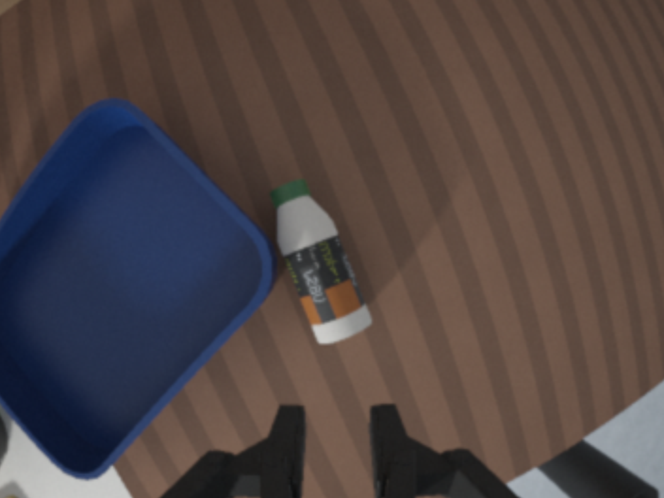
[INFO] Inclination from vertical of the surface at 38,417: 0 deg
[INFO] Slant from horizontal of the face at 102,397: 0 deg
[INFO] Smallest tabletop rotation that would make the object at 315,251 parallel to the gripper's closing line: 68 deg
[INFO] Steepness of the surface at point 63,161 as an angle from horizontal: 89 deg
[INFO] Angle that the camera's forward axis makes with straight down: 4 deg
